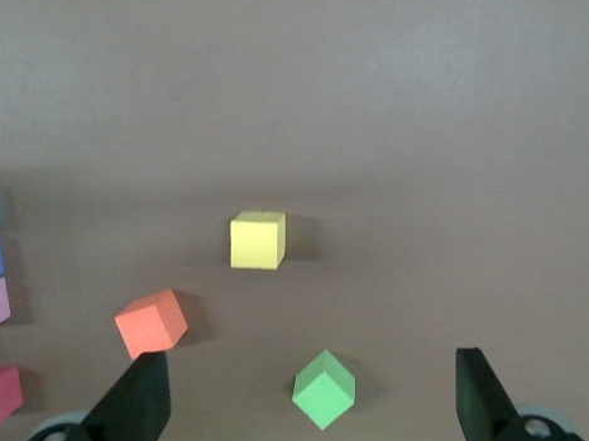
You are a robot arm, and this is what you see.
Question: The green cube located at (324,388) width?
(A) 3 inches
(B) 9 inches
(C) 6 inches
(D) 16 inches
Answer: (A) 3 inches

Question: Camera distance of the green cube located at (324,388)?
(A) 25 inches
(B) 36 inches
Answer: (A) 25 inches

